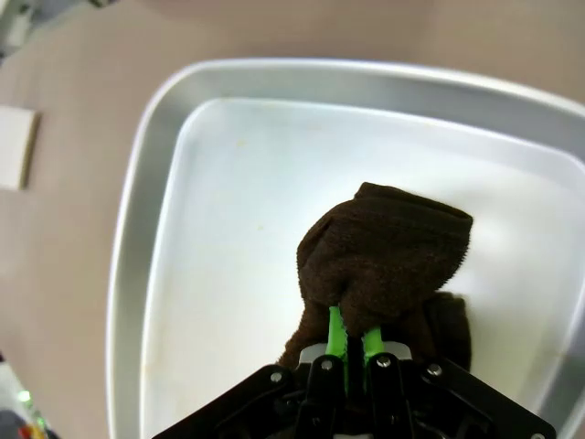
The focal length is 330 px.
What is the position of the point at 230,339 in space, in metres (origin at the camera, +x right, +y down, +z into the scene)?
(-0.035, 0.068, 0.198)

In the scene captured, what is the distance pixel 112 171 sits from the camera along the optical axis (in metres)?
0.254

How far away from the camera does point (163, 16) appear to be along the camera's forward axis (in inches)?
9.45

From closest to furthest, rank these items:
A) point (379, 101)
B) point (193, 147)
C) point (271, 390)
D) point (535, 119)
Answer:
point (271, 390), point (535, 119), point (379, 101), point (193, 147)

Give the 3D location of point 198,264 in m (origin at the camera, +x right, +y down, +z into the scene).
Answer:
(-0.057, 0.023, 0.209)

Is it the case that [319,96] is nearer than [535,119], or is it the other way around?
[535,119]

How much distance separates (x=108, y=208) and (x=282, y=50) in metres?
0.188

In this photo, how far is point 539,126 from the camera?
0.394 ft

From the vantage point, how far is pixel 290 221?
183mm

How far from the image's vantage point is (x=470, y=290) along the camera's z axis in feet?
0.465

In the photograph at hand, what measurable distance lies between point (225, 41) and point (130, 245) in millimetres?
158

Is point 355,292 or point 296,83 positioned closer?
point 355,292

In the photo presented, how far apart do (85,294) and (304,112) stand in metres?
0.254

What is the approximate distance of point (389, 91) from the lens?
0.493ft

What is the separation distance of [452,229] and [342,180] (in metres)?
0.063

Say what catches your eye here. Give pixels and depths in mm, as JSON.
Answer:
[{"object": "tray", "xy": [183, 183], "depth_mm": 217}, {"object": "cloth", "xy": [384, 251], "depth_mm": 125}]

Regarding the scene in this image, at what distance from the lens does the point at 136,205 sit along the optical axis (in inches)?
8.38

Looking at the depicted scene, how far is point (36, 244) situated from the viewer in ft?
1.076
